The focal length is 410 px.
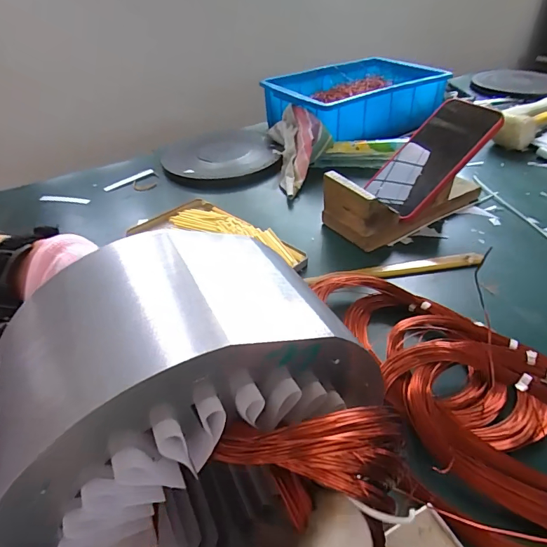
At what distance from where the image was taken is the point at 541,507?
0.783ft

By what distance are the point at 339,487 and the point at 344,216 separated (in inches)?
14.26

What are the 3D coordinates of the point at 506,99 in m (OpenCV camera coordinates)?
(0.487, -0.362, 0.840)

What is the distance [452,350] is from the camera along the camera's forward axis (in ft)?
0.989

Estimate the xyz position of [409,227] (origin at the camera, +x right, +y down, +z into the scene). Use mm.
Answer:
(160, -54, 477)

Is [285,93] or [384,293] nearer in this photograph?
[384,293]

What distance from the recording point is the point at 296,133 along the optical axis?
0.634 m

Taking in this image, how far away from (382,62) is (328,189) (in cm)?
48.1

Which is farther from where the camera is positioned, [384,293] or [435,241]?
[435,241]

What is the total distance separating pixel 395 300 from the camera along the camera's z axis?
14.91 inches

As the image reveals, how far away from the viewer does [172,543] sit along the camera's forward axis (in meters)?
0.167

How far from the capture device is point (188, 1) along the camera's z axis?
118.3 cm

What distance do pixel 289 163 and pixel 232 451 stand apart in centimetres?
52.8

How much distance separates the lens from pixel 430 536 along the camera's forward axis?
0.217 meters

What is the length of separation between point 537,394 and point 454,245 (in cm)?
21.6

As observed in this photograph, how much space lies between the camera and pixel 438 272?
0.426 m

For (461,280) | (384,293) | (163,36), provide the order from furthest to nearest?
(163,36)
(461,280)
(384,293)

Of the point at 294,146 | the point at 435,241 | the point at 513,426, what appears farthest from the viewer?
the point at 294,146

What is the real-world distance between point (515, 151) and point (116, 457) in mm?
723

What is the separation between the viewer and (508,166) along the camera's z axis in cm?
61.4

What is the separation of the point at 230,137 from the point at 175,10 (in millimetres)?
783

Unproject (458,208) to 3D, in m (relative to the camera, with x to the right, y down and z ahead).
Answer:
(0.236, -0.083, 0.517)

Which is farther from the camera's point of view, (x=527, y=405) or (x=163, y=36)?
(x=163, y=36)
